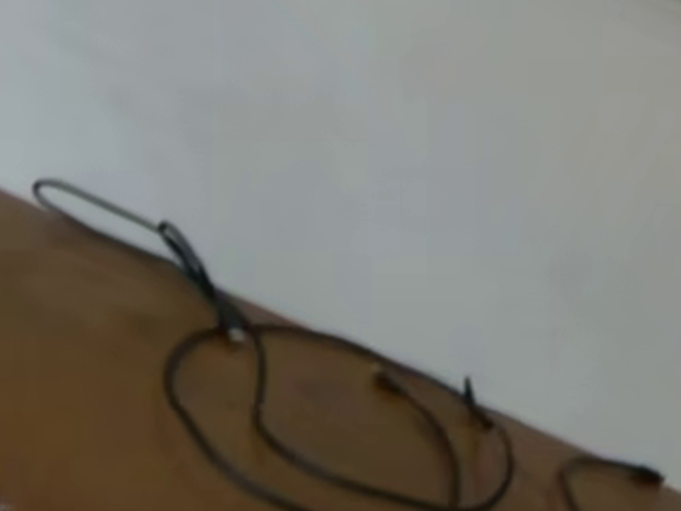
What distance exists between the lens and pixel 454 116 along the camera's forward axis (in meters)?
0.606

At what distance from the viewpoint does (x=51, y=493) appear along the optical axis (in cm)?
39.7

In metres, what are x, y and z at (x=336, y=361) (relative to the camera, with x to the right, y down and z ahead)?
(-0.002, 0.086, 0.645)

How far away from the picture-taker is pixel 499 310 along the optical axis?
653mm

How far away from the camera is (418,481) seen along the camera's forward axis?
541 mm

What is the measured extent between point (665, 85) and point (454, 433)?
316mm

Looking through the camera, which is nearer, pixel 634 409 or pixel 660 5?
pixel 660 5

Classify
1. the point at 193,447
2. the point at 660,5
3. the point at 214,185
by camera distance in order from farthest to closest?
the point at 214,185
the point at 660,5
the point at 193,447

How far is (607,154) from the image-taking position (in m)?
0.605

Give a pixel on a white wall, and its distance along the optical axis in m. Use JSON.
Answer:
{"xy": [437, 109], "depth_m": 0.605}

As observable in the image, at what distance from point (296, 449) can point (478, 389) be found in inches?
8.66

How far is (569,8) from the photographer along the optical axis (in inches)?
22.58

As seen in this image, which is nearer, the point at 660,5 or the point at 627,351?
the point at 660,5

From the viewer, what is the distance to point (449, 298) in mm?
654

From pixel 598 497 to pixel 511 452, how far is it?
0.250ft

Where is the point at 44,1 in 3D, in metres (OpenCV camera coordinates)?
(-0.230, -0.198, 0.601)

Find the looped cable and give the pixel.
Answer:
(317, 433)

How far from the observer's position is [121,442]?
451mm

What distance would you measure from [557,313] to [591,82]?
0.191 m
